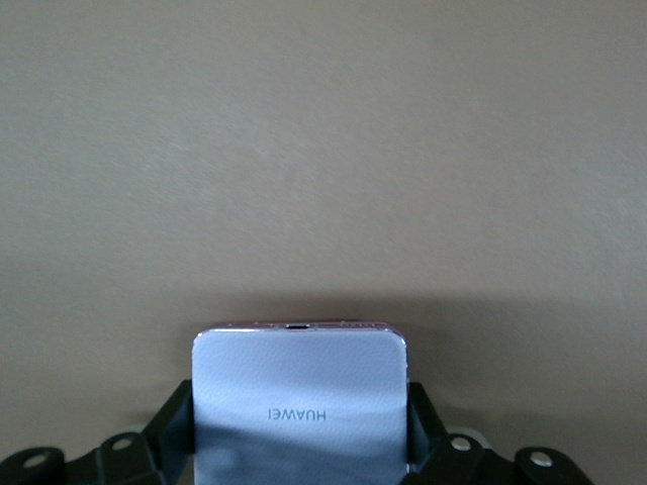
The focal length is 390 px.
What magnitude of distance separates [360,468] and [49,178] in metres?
0.15

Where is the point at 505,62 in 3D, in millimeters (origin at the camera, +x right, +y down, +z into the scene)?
(68, -70, 148)

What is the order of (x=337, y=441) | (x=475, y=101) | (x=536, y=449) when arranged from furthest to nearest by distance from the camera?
1. (x=475, y=101)
2. (x=337, y=441)
3. (x=536, y=449)

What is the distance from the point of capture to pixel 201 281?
14.9cm

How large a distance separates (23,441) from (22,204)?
0.09 meters

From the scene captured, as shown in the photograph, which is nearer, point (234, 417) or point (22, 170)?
point (234, 417)

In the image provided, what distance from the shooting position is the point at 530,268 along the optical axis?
149 mm

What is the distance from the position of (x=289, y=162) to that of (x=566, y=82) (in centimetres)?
11.0

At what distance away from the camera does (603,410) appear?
0.15 metres

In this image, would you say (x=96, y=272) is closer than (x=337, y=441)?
No

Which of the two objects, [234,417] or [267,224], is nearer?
[234,417]

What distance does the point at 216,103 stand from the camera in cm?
14.9

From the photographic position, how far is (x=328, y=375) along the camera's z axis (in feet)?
0.41

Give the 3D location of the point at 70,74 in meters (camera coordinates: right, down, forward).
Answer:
(-0.098, -0.066, 0.148)

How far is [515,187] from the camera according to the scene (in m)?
0.15

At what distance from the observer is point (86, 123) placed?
14.9 centimetres

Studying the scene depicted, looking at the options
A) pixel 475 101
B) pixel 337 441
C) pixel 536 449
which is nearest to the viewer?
pixel 536 449

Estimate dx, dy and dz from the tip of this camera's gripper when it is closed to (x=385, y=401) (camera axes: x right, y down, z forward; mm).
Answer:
(29, -12, -39)

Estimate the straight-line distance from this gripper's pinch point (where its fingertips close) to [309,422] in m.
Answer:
0.04

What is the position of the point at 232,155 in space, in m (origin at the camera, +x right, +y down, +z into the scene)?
(-0.036, -0.035, 0.149)

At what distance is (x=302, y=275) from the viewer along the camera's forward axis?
149mm

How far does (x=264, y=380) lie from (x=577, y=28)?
172 mm

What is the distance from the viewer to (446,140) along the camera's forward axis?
14.8 cm

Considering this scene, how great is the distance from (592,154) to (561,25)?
5.0 cm

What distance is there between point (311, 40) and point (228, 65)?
0.03 meters

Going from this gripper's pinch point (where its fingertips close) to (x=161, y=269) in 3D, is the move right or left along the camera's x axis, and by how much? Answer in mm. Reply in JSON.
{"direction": "left", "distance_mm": 53}
